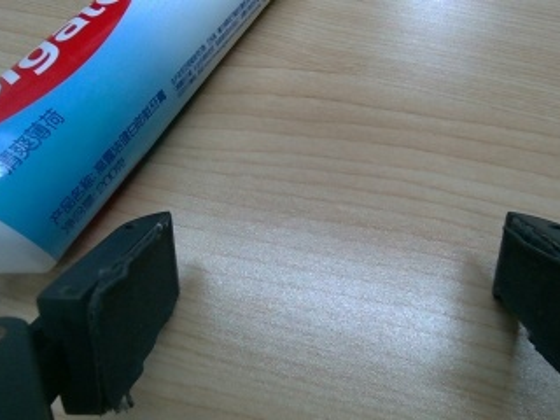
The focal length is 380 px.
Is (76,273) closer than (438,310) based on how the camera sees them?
Yes

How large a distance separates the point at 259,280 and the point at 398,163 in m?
0.06

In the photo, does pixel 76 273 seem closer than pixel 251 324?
Yes

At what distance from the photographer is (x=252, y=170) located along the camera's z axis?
124 millimetres

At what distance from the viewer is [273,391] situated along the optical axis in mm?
95

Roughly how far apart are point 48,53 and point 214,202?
58 millimetres

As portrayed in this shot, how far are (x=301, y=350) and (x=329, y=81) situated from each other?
94 mm

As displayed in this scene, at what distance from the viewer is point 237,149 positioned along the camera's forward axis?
128 mm

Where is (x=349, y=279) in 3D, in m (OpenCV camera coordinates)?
(0.020, 0.019, 0.106)

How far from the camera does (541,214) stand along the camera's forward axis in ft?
0.36

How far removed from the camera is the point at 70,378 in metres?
0.06

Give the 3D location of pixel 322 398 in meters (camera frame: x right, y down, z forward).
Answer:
(0.011, 0.046, 0.093)

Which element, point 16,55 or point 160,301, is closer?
point 160,301

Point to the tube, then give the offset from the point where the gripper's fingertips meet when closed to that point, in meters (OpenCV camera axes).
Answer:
(63, 132), offset (-0.067, -0.025, -0.018)

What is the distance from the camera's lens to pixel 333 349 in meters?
0.10

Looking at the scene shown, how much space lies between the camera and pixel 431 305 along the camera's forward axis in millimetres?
101

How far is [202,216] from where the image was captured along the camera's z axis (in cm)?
11.8

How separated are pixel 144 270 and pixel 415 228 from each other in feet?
0.25
